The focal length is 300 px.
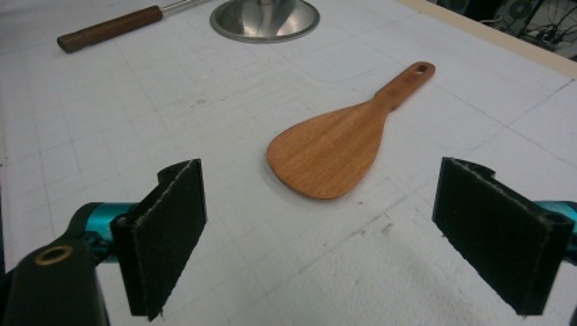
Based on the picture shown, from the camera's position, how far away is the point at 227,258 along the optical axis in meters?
0.182

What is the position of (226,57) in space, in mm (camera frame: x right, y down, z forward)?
(-70, -118, 333)

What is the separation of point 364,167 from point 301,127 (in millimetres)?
63

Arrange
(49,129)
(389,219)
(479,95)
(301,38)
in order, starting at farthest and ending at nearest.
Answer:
(301,38)
(479,95)
(49,129)
(389,219)

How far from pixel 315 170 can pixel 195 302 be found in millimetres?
115

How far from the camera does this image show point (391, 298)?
167 millimetres

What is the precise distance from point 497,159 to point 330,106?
14.4cm

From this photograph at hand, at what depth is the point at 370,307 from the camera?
163 millimetres

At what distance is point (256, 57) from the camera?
13.12 inches

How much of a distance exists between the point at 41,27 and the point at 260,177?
0.388 m

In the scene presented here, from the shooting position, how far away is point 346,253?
0.184 meters

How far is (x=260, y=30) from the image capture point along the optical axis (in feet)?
1.197

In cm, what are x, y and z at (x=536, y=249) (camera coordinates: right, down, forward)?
(5.3, 1.8, 6.2)

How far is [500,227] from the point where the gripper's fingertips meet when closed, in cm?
6.0

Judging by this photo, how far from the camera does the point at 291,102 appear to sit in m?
0.280

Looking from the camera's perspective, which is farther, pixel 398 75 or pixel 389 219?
pixel 398 75

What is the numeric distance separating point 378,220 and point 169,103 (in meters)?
0.213

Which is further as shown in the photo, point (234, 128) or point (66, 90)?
point (66, 90)

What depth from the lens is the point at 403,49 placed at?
34.6cm

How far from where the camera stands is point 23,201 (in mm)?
208

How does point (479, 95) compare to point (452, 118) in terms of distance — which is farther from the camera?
point (479, 95)

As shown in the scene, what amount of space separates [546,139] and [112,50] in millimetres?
449

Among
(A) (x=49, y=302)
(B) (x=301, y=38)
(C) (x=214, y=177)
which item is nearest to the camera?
(A) (x=49, y=302)

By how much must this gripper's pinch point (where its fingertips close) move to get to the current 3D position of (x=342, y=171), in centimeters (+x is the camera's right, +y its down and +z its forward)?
(3.0, 0.0, 10.3)

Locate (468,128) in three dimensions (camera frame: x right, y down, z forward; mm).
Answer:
(159, -30, 259)

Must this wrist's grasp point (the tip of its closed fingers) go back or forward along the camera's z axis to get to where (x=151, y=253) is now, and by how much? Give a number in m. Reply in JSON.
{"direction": "back", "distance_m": 0.045}

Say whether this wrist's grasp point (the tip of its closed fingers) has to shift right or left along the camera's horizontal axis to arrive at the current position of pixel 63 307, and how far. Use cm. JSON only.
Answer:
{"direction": "left", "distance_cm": 4.4}
